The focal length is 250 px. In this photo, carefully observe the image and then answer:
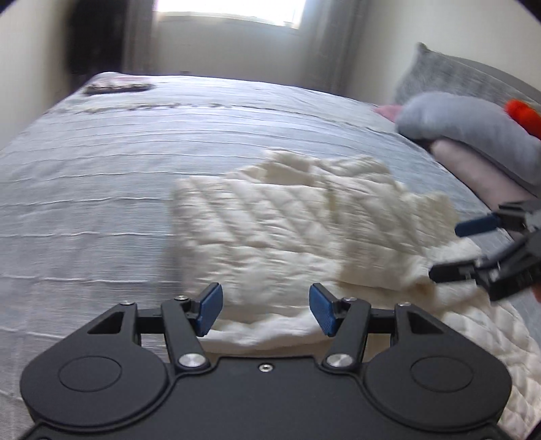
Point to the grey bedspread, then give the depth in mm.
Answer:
(101, 176), 343 mm

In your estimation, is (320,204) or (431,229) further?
(431,229)

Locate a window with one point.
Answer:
(230,10)

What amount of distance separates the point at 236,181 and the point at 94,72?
2273 mm

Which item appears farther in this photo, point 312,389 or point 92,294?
point 92,294

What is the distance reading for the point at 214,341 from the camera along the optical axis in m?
0.17

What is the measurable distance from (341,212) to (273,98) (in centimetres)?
91.3

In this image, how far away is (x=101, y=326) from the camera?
74 mm

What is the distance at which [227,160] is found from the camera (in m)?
0.46

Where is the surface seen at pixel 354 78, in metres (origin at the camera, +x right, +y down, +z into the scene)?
(0.920, -1.614, 2.219)

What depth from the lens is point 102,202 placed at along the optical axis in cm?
29.9

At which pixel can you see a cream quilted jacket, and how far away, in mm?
(287, 223), 251 mm

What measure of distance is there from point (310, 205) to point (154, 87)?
1.03 meters

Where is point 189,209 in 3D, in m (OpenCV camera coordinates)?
(-0.081, -0.021, 0.252)

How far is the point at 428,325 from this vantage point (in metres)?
0.07

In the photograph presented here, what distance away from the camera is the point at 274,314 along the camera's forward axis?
0.20m

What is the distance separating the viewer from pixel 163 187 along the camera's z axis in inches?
13.91

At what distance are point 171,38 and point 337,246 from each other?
2.50 m

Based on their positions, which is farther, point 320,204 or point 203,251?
point 320,204

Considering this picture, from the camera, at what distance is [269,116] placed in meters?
0.74
